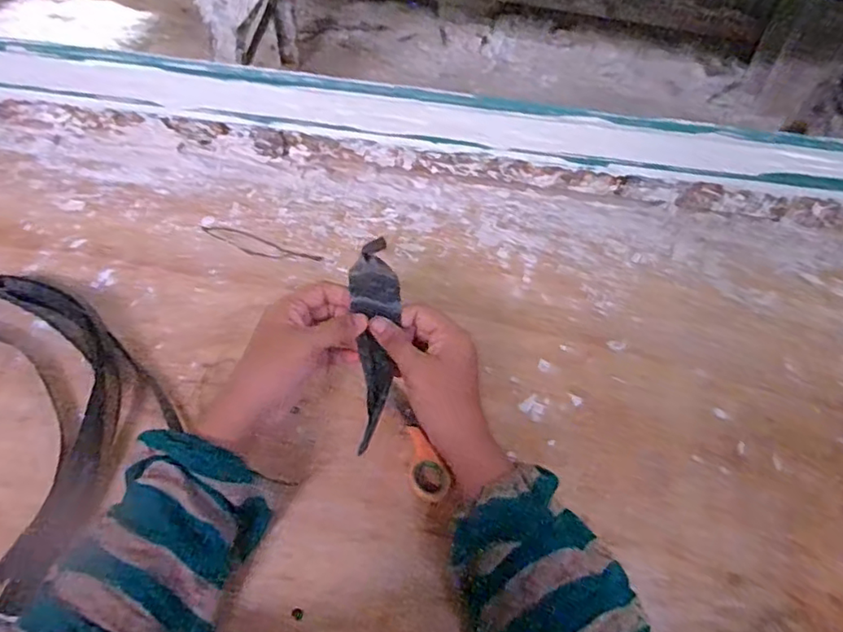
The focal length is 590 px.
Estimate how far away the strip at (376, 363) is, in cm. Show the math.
Edges: (383, 238), (358, 454)
Physical size ≈ 16.5 cm
Apparent size = √((383 - 358)² + (454 - 238)²) = 217 px
Depth = focal length · physical size / apparent size = 590 · 16.5 / 217 = 44.9 cm
